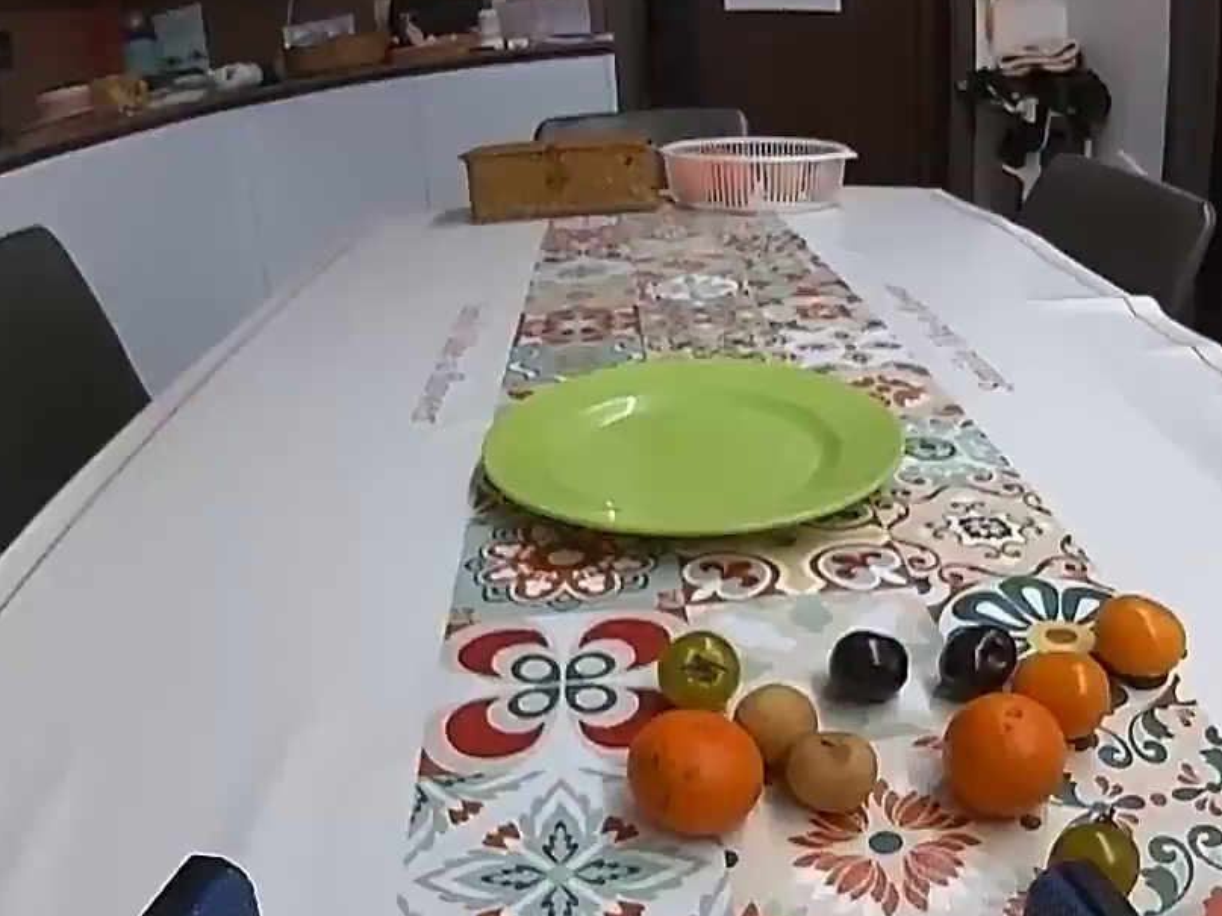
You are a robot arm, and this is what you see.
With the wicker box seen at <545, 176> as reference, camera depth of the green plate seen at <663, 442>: closer.
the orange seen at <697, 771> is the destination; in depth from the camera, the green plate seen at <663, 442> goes closer
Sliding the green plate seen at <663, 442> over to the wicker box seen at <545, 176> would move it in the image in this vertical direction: up.
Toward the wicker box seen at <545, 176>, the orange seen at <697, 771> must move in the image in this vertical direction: up.
